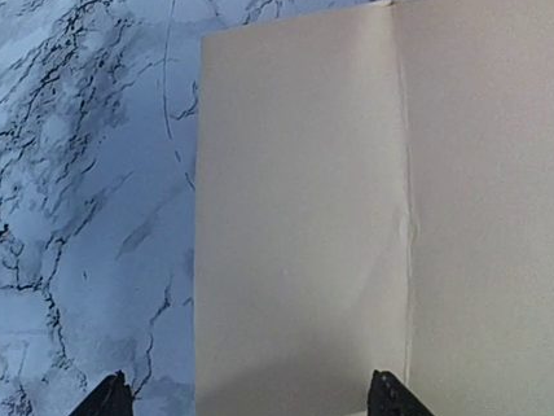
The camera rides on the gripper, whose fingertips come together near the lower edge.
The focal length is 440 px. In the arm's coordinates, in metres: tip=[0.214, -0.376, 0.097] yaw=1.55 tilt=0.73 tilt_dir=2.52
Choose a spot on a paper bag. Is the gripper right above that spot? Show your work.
Paper bag: at (425, 167)
Going straight down, the gripper lands at: (230, 385)
Offset right in the picture ≈ 0.029 m
Offset up in the picture ≈ 0.052 m
Picture right, in the arm's axes = (cos(yaw), sin(yaw)) = (cos(1.55), sin(1.55)) = (0.021, 1.000)
Picture up, in the arm's axes = (-sin(yaw), cos(yaw)) = (-1.000, 0.021)
Move = offset right × picture right + offset up × picture up = 0.029 × (0.021, 1.000) + 0.052 × (-1.000, 0.021) = (-0.051, 0.030) m
New position = tip + move = (0.214, -0.376) + (-0.051, 0.030) = (0.163, -0.346) m
Distance to move = √((-0.051)² + 0.030²) = 0.059 m
Lined up (within 0.02 m)? 0.059 ≥ 0.02, so no
